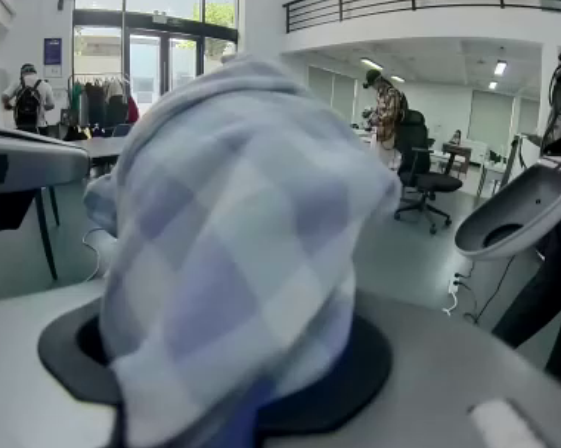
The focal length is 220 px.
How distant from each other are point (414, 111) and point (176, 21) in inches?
165.84

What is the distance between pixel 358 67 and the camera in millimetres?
6337

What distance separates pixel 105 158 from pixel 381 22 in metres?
4.55

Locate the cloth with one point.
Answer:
(233, 235)

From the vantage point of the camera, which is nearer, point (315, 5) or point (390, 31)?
point (390, 31)

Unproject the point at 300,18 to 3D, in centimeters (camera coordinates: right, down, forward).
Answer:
(77.5, -453.8, 381.1)

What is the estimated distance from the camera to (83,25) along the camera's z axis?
1.67 meters

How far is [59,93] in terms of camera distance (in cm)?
185.8

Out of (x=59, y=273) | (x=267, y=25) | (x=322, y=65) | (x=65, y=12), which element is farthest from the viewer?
(x=322, y=65)

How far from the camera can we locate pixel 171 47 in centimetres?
293.2

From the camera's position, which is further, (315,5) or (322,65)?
(322,65)

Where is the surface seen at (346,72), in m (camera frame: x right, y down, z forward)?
(2.430, -4.718, 6.338)

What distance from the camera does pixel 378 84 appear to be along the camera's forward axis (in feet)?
7.54

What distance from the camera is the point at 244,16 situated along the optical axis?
336.4cm

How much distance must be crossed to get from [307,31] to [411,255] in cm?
472.5

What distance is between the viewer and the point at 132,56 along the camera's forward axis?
254.4 cm

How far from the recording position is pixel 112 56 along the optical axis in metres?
2.31

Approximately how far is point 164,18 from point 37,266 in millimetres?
4397
